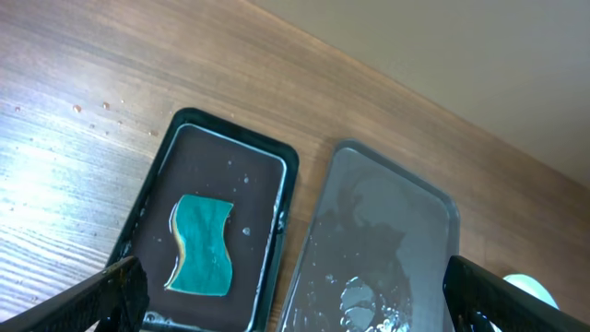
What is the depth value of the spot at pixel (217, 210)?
382mm.
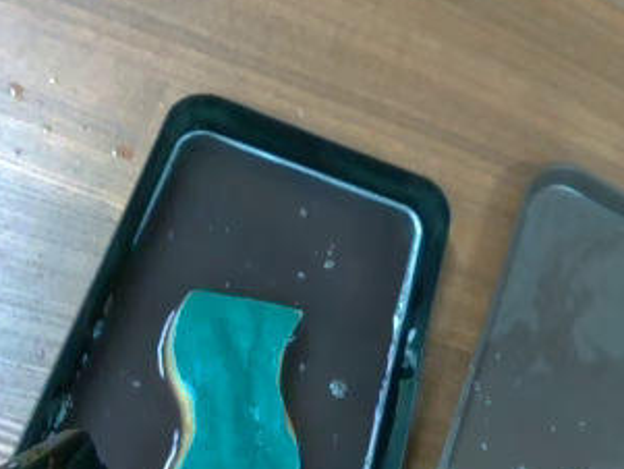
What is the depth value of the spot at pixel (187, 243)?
430mm.
